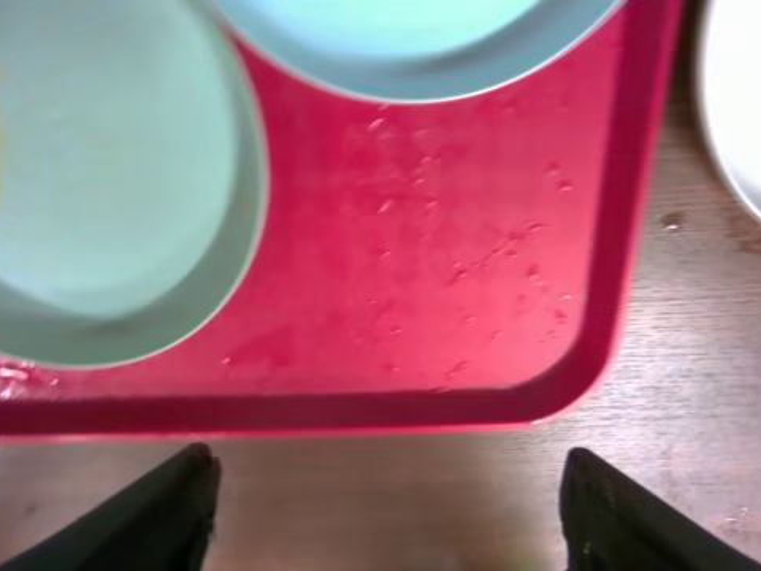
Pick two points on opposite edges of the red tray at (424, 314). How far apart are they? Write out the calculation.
Physical span ≈ 17.3 cm
Edge pixels: (274, 68), (291, 434)
Span in the image = √((291 - 274)² + (434 - 68)²) = 366 px
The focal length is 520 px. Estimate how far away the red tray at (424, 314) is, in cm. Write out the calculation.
Distance = focal length × physical span / span in the image = 520 × 17.3 / 366 = 24.6 cm
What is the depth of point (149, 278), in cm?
24.0
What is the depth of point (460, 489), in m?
0.29
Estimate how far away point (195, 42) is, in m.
0.20
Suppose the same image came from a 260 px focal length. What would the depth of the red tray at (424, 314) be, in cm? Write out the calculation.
Distance = focal length × physical span / span in the image = 260 × 17.3 / 366 = 12.3 cm
